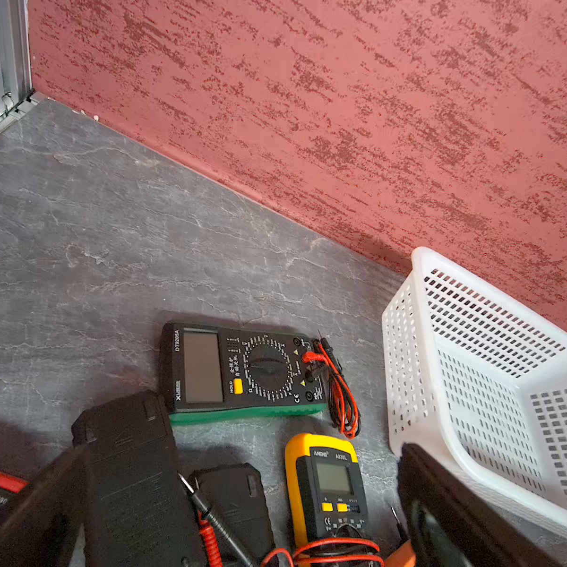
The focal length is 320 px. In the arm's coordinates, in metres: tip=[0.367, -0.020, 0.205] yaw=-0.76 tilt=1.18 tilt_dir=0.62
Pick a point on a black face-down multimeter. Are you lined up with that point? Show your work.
Black face-down multimeter: at (130, 466)
Spot straight below the gripper: (145, 507)
Error right in the image ≈ -0.013 m
Error up in the image ≈ 0.021 m
Image right, in the arm's axes = (cos(yaw), sin(yaw)) = (cos(-0.76), sin(-0.76)) = (0.725, -0.689)
Image up, in the arm's axes = (-sin(yaw), cos(yaw)) = (0.689, 0.725)
Move = error right * image right + error up * image up = -0.013 * (0.725, -0.689) + 0.021 * (0.689, 0.725) = (0.005, 0.024) m
Target = tip + move = (0.367, -0.020) + (0.005, 0.024) = (0.372, 0.004) m
Distance to move = sqrt(0.005^2 + 0.024^2) = 0.025 m
Lined up (within 0.02 m)? 0.025 >= 0.02, so no
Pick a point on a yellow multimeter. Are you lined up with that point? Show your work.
Yellow multimeter: at (327, 481)
Spot straight below the gripper: (145, 507)
Error right in the image ≈ 0.153 m
Error up in the image ≈ 0.023 m
Image right, in the arm's axes = (cos(yaw), sin(yaw)) = (cos(-0.76), sin(-0.76)) = (0.725, -0.689)
Image up, in the arm's axes = (-sin(yaw), cos(yaw)) = (0.689, 0.725)
Move = error right * image right + error up * image up = 0.153 * (0.725, -0.689) + 0.023 * (0.689, 0.725) = (0.127, -0.089) m
Target = tip + move = (0.367, -0.020) + (0.127, -0.089) = (0.494, -0.109) m
Distance to move = sqrt(0.127^2 + (-0.089)^2) = 0.155 m
Lined up (within 0.02 m)? 0.155 >= 0.02, so no
